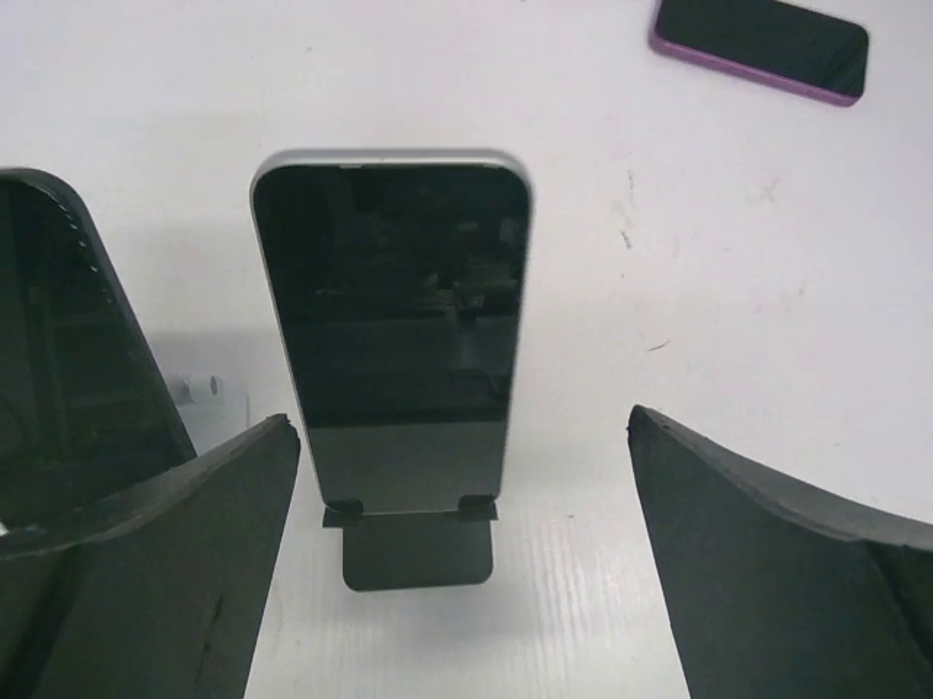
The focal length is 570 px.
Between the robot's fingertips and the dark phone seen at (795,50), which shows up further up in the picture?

The dark phone seen at (795,50) is further up in the picture.

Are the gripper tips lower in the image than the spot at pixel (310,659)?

No.

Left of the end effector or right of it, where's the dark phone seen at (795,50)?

Right, judging by the image.

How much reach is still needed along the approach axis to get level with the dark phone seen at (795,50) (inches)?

Something like 12.9 in.

